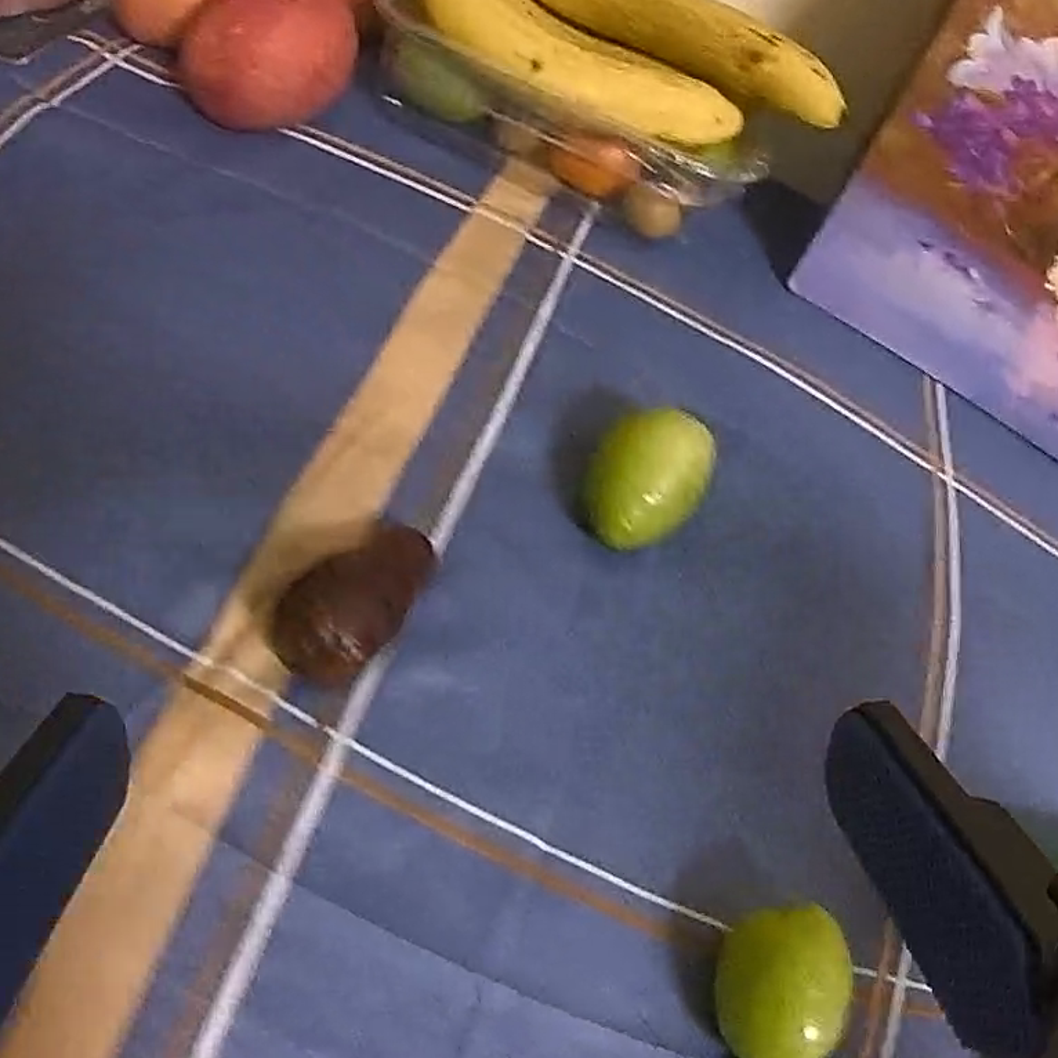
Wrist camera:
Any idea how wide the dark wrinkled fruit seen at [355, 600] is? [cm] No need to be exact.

3

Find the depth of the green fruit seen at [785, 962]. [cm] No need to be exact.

18

